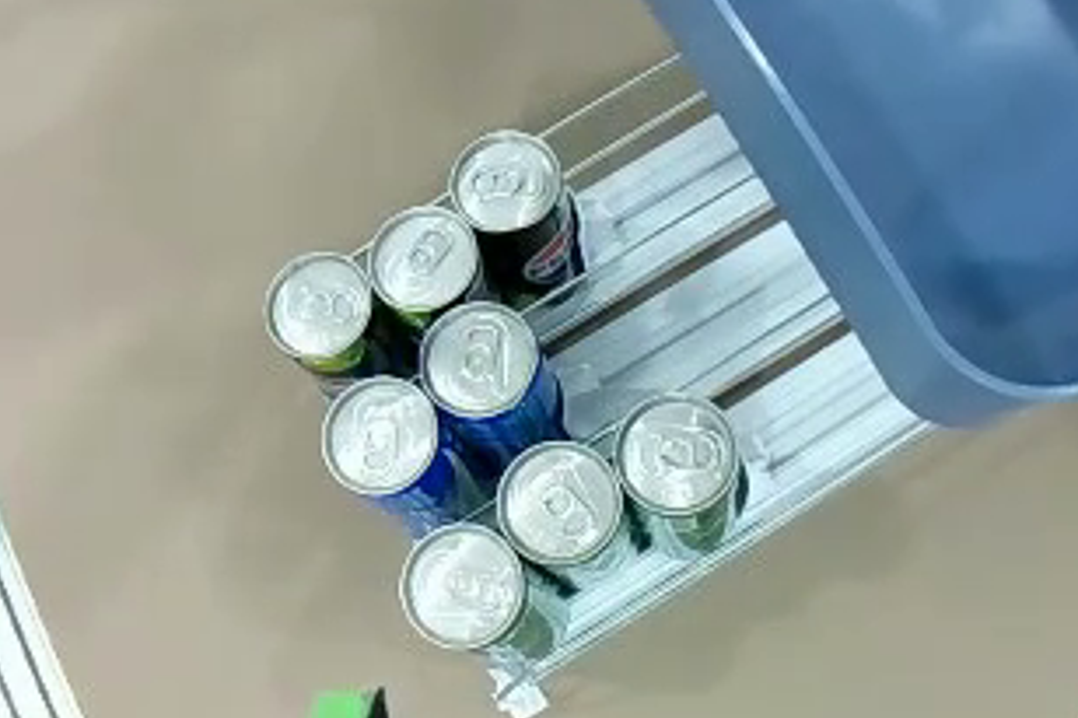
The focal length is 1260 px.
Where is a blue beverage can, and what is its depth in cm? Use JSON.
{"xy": [488, 380], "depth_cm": 53.1}
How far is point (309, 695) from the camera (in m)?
0.634
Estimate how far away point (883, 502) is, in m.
0.654
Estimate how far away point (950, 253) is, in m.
0.440
